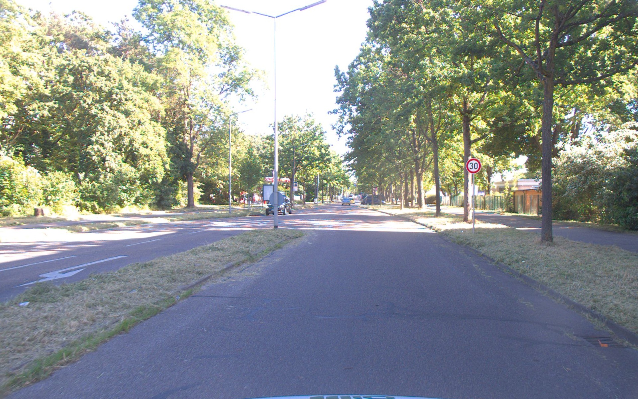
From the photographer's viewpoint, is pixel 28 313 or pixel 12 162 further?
pixel 12 162

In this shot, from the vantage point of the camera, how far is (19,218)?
104ft

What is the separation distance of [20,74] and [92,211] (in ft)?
39.5

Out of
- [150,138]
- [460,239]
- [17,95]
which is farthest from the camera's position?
[150,138]

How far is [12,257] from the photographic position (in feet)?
46.8

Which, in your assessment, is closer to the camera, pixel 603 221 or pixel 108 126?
pixel 603 221

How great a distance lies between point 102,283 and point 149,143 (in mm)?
40477

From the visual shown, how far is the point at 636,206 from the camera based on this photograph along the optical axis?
20.9 meters

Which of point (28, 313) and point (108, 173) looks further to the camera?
point (108, 173)

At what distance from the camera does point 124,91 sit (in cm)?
4192

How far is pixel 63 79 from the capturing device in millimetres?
45063

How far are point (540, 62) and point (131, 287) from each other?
11.9m

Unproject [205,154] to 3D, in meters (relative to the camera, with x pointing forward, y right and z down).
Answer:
(61.40, -13.58, -4.61)

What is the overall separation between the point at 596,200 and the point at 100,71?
3549 centimetres

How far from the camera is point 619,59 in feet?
48.1

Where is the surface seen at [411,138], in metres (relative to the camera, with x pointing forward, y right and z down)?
(53.49, 8.69, -5.51)

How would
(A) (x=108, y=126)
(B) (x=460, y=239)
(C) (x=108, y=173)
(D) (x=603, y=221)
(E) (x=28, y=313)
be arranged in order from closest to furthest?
1. (E) (x=28, y=313)
2. (B) (x=460, y=239)
3. (D) (x=603, y=221)
4. (A) (x=108, y=126)
5. (C) (x=108, y=173)

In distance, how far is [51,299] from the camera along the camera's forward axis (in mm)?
7303

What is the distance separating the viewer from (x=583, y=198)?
99.0 ft

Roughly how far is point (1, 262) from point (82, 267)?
9.73ft

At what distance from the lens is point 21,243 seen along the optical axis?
19.2 meters

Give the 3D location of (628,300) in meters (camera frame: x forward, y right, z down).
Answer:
(6.99, 3.96, 1.29)

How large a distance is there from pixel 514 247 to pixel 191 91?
4578 centimetres
